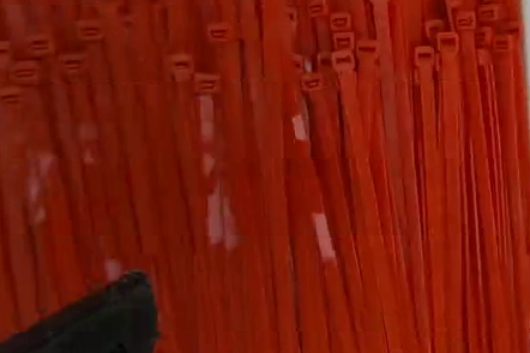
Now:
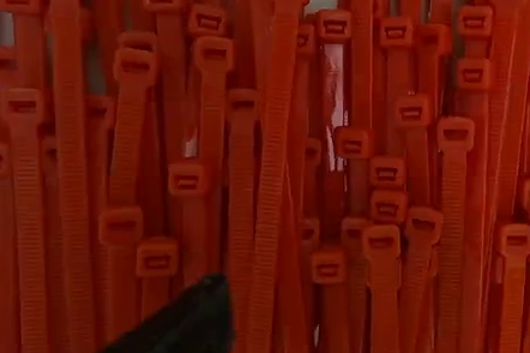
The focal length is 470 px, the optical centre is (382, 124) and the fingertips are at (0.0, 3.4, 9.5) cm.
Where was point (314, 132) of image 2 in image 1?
[291, 2]
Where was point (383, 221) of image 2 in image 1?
[342, 49]
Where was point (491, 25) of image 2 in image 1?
out of view
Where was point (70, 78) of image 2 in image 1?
out of view
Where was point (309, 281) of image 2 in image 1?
[301, 90]
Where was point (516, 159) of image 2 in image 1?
[418, 7]
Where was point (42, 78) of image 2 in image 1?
out of view
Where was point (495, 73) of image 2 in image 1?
out of view
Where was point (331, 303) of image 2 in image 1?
[317, 103]
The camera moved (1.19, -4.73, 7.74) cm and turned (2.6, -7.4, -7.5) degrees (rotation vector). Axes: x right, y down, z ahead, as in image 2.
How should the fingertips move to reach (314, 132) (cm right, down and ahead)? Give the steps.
Match in image 1: (291, 2)
Lens distortion: small
Corrected for the turn = (291, 2) rotated by (-2.6, 7.4, 7.5) degrees = (368, 19)
Disparity in y = 19 - 132 = -113 px
Pixels from centre = 19 - 124 = -105 px
Depth = (focal length * move down - pixels from centre * move ahead) / disparity = (470 * (-4.73) - (-105) * 7.74) / (-113) = (-2223.1 - (-812.7)) / (-113) = -1410.4 / (-113) = 12.5 cm
Right of the camera = (x - centre x) * depth / focal length = (314 - 382) * 12.5 / 470 = -1.8 cm
Down from the camera = (y - centre y) * depth / focal length = (132 - 124) * 12.5 / 470 = 0.2 cm
From the fingertips = (right, down, depth) - fingertips = (-1.8, 0.2, 12.5) - (0.0, 3.4, 9.5) = (-1.8, -3.2, 3.0) cm
Between the fingers? no
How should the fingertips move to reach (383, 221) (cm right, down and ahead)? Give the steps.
Match in image 1: (342, 49)
Lens distortion: small
Corrected for the turn = (342, 49) rotated by (-2.6, 7.4, 7.5) degrees = (411, 70)
Disparity in y = 70 - 221 = -151 px
Pixels from centre = 70 - 124 = -54 px
Depth = (focal length * move down - pixels from centre * move ahead) / disparity = (470 * (-4.73) - (-54) * 7.74) / (-151) = (-2223.1 - (-417.96)) / (-151) = -1805.14 / (-151) = 12.0 cm
Right of the camera = (x - centre x) * depth / focal length = (383 - 382) * 12.0 / 470 = 0.0 cm
Down from the camera = (y - centre y) * depth / focal length = (221 - 124) * 12.0 / 470 = 2.5 cm
From the fingertips = (right, down, depth) - fingertips = (0.0, 2.5, 12.0) - (0.0, 3.4, 9.5) = (0.0, -0.9, 2.5) cm
Between the fingers? no
